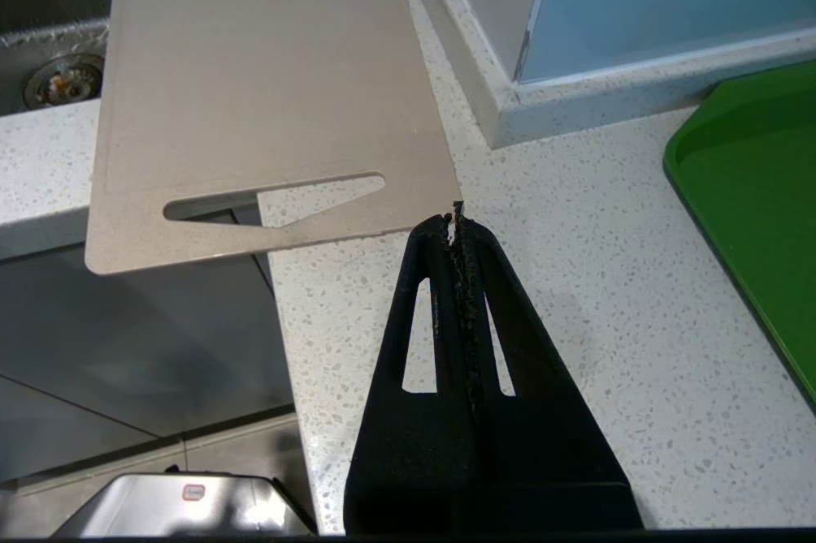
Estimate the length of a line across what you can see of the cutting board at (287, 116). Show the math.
Real size: about 24.7 cm
Edges: (99, 116), (439, 116)
Size in pixels = 439 - 99 = 340 px
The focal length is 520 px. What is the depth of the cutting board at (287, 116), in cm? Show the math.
Distance from the camera = focal length * real size / size in pixels = 520 * 24.7 / 340 = 37.8 cm
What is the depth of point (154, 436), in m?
1.016
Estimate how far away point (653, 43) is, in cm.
34.1
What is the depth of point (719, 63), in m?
0.361
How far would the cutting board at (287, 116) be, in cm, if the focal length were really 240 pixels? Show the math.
Distance from the camera = focal length * real size / size in pixels = 240 * 24.7 / 340 = 17.4 cm
